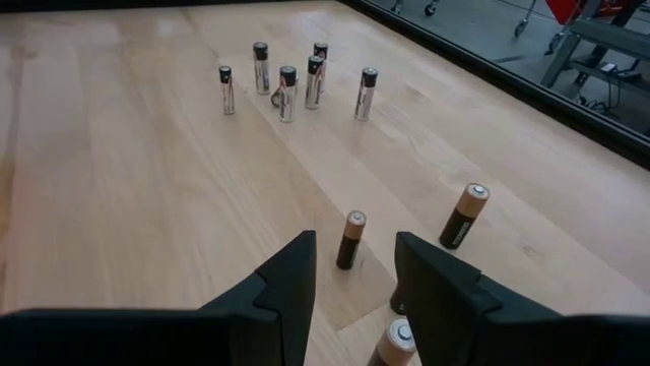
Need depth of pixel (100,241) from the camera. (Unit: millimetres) Approx. 189 millimetres.
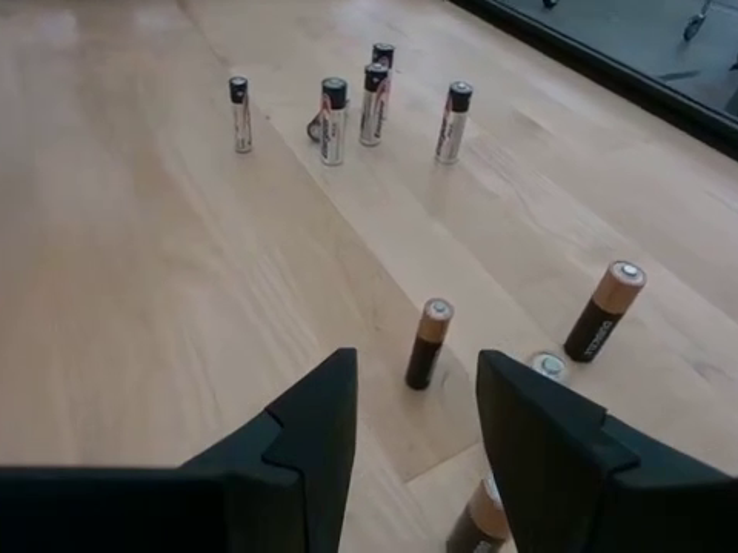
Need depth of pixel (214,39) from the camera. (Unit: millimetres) Approx. 414 millimetres.
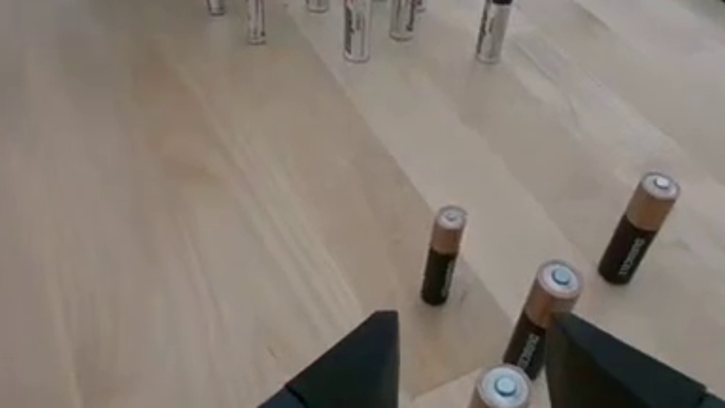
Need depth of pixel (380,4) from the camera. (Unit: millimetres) Approx. 371 millimetres.
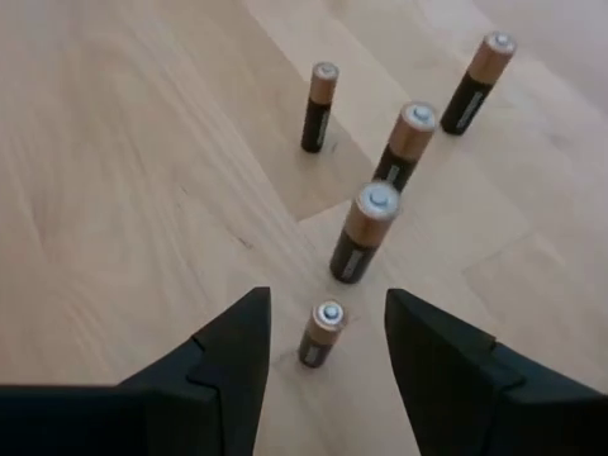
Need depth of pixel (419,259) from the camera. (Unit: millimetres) Approx. 164 millimetres.
